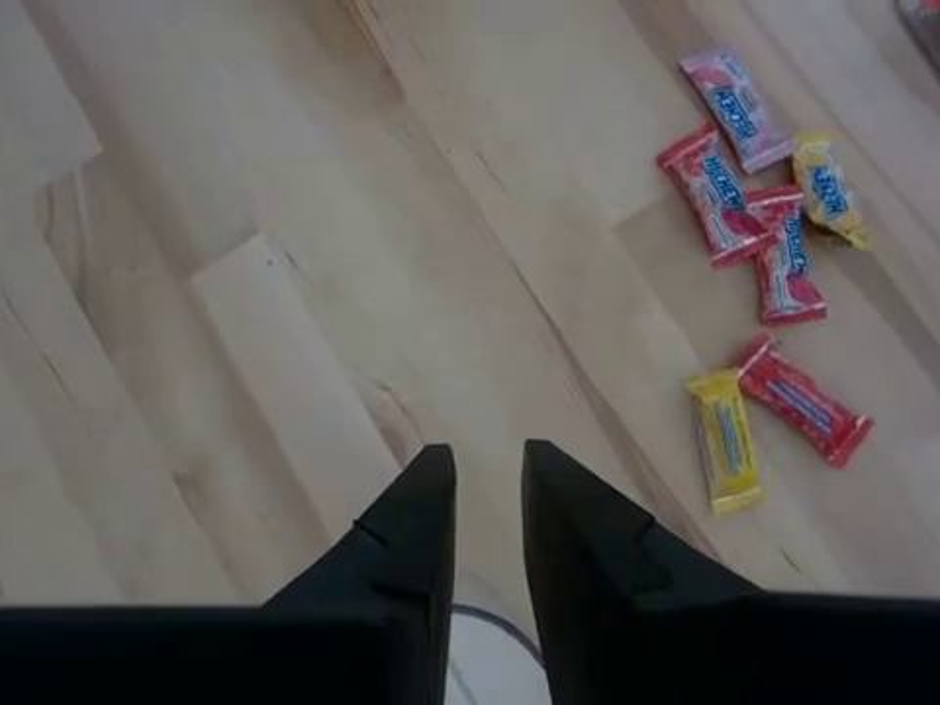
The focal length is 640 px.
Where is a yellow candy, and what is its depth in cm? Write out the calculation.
Position in the image: (735, 490)
Edges: (710, 375), (739, 507)
Span in the image = sqrt((739 - 710)^2 + (507 - 375)^2) = 135 px
Physical span: about 5.7 cm
Distance from the camera = focal length * physical span / span in the image = 640 * 5.7 / 135 = 27.0 cm
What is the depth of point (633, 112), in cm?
29.7
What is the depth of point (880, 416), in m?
0.275
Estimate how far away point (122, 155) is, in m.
0.309
